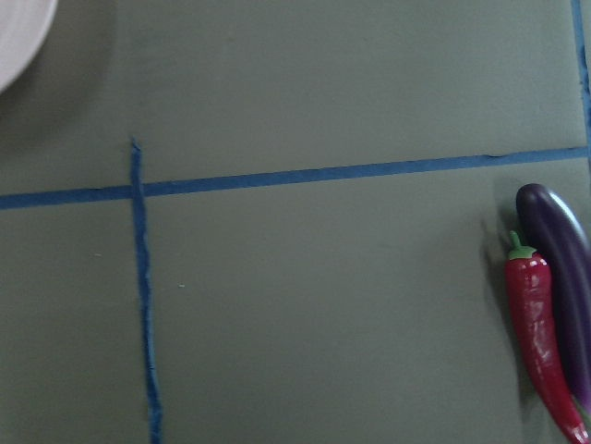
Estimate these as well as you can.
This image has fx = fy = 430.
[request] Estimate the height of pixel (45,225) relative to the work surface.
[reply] ~0 mm
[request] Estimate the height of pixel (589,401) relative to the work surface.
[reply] ~25 mm
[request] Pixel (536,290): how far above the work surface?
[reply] ~21 mm
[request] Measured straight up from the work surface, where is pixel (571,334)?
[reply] ~23 mm
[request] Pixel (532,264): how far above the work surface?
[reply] ~18 mm
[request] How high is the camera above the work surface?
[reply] ~324 mm
